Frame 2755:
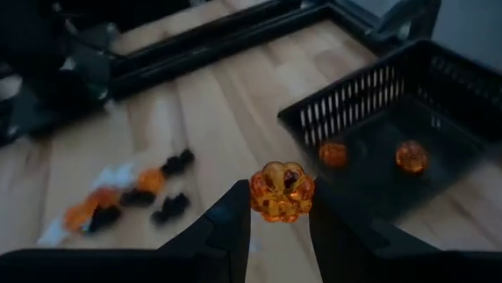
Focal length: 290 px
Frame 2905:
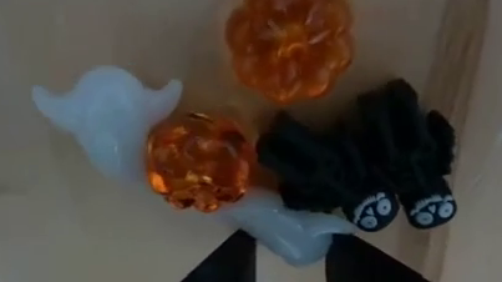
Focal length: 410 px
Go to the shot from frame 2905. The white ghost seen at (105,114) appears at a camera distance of 78 mm.
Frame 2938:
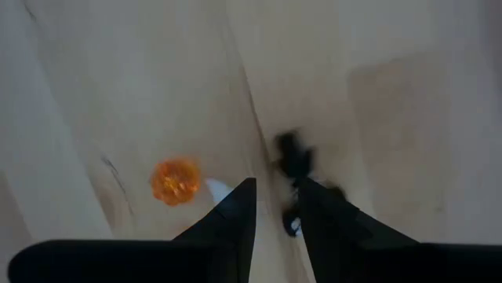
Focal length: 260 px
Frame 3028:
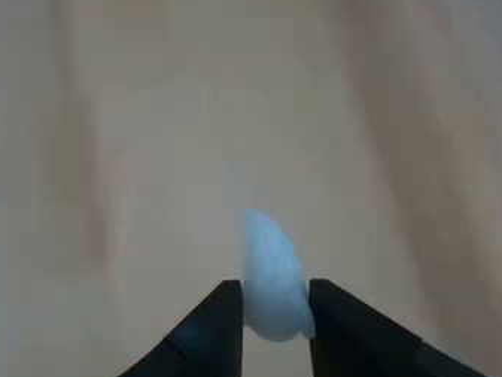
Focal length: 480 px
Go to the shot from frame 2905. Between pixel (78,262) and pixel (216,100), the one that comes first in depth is pixel (216,100).
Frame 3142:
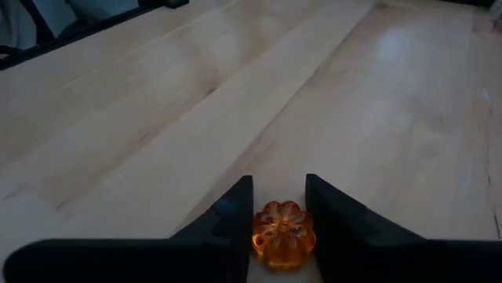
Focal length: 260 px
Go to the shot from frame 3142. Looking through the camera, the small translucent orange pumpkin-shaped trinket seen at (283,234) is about 85 mm away.
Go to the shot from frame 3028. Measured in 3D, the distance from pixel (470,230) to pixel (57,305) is 159 mm.
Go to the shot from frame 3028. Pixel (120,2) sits 219 mm from the camera.
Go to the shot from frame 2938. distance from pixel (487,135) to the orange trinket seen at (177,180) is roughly 154 mm
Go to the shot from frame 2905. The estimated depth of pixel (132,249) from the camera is 99 mm.
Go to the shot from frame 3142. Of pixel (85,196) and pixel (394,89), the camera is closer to pixel (85,196).
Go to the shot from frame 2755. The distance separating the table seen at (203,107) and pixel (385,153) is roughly 192 mm.
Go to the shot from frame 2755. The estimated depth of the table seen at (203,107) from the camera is 322 mm.
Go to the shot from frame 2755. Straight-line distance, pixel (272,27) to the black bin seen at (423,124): 220 mm.
